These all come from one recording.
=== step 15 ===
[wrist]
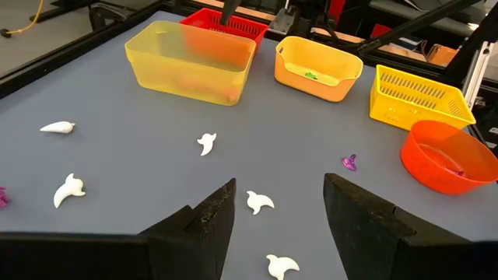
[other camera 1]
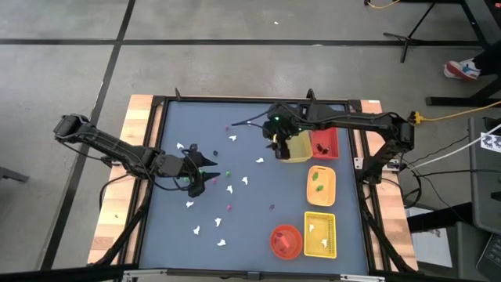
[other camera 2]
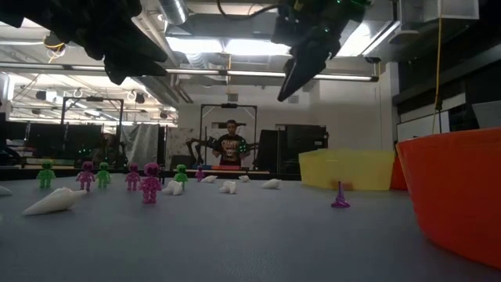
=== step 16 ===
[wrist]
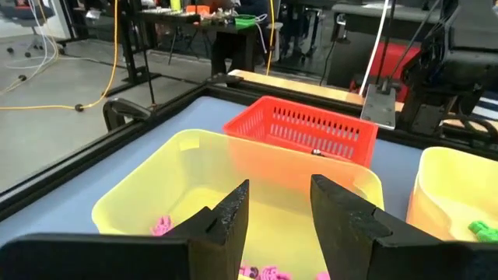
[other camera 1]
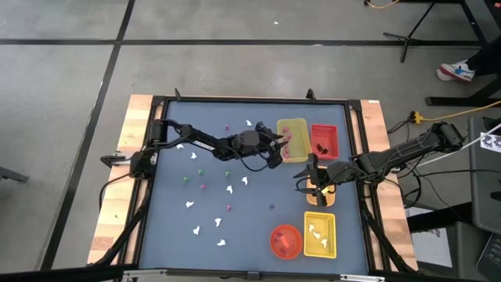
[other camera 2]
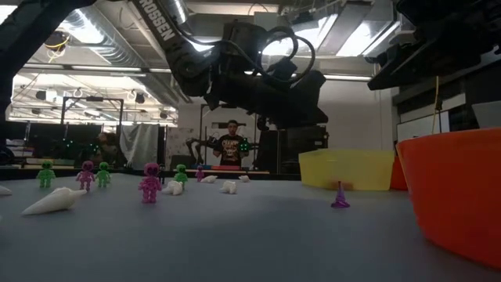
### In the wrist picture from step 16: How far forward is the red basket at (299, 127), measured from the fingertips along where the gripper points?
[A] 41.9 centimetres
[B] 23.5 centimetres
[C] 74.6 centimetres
B

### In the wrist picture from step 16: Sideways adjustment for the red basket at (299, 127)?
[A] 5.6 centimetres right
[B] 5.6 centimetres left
A

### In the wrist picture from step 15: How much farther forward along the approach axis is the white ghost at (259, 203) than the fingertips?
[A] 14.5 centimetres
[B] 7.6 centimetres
A

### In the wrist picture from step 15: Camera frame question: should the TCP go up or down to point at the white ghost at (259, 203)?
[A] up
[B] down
B

